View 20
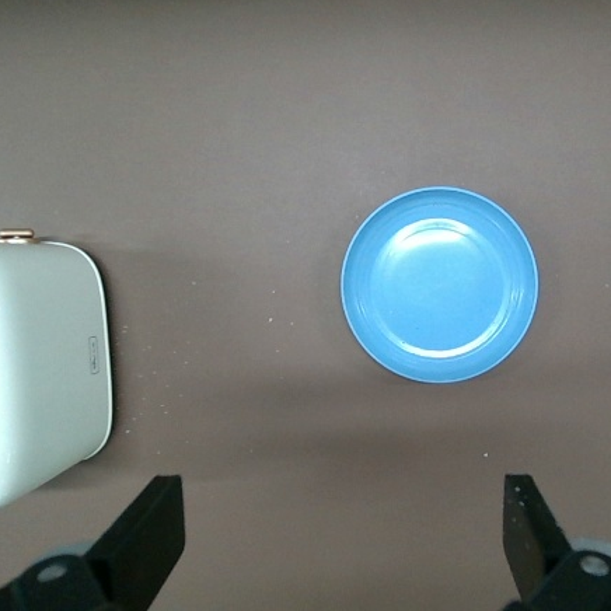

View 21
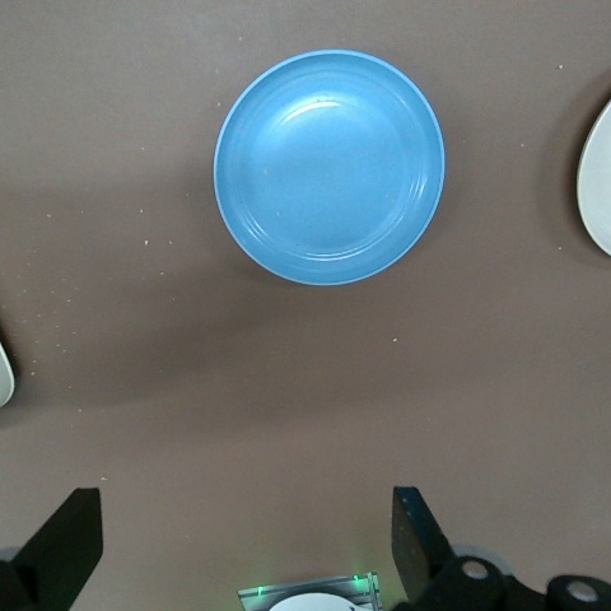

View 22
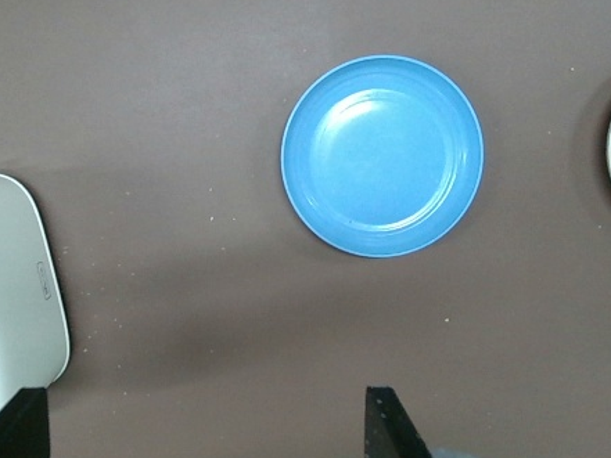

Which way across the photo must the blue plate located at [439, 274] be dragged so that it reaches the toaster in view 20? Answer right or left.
Left
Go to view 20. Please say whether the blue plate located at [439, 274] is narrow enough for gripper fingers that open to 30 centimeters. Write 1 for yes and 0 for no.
1
